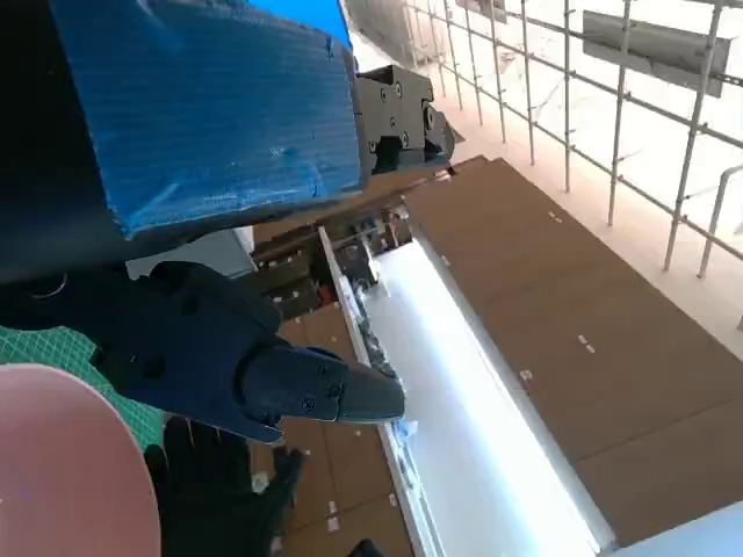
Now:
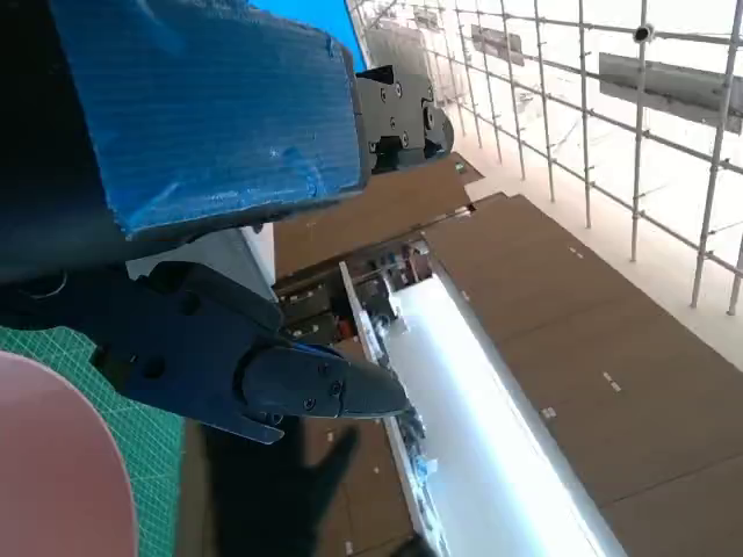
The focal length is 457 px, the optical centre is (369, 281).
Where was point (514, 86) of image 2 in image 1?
[497, 45]
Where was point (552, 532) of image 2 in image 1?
[526, 486]
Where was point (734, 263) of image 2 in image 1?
[706, 228]
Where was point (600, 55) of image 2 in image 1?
[584, 13]
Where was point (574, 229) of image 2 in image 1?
[552, 193]
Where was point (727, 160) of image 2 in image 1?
[705, 125]
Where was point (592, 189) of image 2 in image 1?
[572, 153]
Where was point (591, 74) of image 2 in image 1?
[575, 34]
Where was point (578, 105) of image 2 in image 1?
[561, 65]
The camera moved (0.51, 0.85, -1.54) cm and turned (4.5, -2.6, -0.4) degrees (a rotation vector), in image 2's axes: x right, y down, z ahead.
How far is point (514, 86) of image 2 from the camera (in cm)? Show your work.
In image 1: (497, 45)
Lens distortion: small
Corrected for the turn = (497, 45) rotated by (-4.5, 2.6, 0.4) degrees = (516, 87)
Parallax in x = 516 − 514 = 2 px, too small to triangulate
Depth ≈ 415.8 cm
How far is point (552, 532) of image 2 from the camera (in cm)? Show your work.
In image 1: (526, 486)
Lens distortion: small
Corrected for the turn = (526, 486) rotated by (-4.5, 2.6, 0.4) degrees = (555, 536)
Parallax in y = 536 − 532 = 4 px, too small to triangulate
Depth ≈ 211.1 cm
